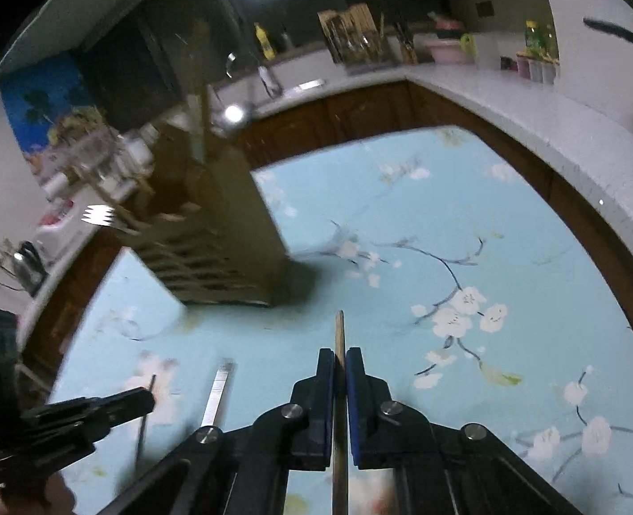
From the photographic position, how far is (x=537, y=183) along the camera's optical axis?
0.869ft

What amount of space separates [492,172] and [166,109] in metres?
2.21

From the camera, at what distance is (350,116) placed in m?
1.07

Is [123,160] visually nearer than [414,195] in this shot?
No

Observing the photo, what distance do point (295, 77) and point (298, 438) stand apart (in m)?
1.76

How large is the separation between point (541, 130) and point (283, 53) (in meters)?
1.56

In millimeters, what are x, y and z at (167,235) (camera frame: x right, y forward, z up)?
(-132, 217, 22)

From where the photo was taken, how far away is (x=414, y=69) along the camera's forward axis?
3.129 ft

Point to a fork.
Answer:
[100,215]

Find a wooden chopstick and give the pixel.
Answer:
(340, 332)

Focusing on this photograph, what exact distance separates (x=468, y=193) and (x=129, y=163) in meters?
1.94

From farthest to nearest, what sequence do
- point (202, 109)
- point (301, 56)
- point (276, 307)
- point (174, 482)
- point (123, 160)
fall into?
point (123, 160), point (301, 56), point (276, 307), point (202, 109), point (174, 482)

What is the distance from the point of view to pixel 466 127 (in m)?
0.49

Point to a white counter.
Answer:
(553, 127)

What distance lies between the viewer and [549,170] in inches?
9.08

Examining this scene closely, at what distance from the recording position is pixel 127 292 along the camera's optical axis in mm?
396

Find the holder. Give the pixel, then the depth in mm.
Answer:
(214, 238), 206 mm

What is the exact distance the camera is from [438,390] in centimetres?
14.6

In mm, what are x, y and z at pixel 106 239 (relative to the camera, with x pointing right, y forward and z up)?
(-1010, 1034, 117)

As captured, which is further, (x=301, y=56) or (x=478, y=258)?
(x=301, y=56)

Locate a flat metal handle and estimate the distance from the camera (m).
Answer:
[216, 394], 0.198 m

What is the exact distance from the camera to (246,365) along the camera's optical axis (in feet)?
0.69
